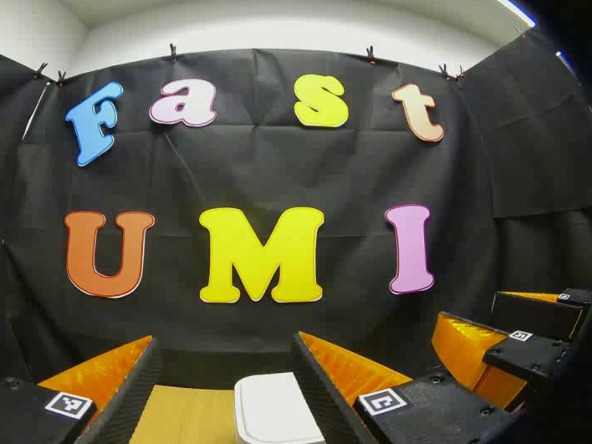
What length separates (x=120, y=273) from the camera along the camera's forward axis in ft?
1.919

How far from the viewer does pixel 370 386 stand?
0.282ft

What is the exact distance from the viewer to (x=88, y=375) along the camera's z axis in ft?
0.223

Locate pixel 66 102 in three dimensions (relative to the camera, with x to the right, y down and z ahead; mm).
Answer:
(-787, -520, 602)

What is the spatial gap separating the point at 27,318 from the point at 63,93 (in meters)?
0.942

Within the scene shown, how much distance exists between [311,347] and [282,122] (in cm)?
73.3

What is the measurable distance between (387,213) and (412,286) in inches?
10.20

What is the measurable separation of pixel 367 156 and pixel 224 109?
18.07 inches

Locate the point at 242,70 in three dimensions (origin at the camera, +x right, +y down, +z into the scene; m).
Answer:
(-0.144, -0.569, 0.738)

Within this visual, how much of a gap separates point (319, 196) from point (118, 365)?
0.689 meters

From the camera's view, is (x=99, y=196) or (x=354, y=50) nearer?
(x=99, y=196)

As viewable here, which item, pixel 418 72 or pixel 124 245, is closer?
pixel 124 245

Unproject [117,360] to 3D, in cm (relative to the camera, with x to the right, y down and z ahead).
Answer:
(-7.9, 7.6, 8.9)

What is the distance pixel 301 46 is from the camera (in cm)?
79.9

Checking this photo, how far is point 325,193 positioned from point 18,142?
1.043m

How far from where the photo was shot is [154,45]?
0.721 meters

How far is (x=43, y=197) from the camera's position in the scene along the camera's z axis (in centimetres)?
53.2

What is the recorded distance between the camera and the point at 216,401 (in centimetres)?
55.2

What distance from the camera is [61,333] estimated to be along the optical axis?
498mm

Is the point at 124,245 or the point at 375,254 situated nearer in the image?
the point at 124,245

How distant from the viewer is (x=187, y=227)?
645 millimetres
